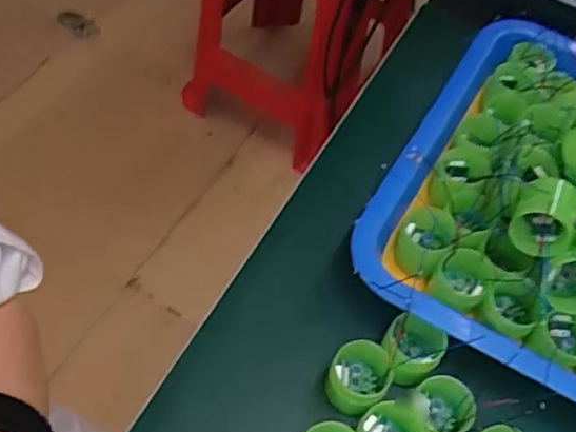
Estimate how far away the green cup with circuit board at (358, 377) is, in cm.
31.9
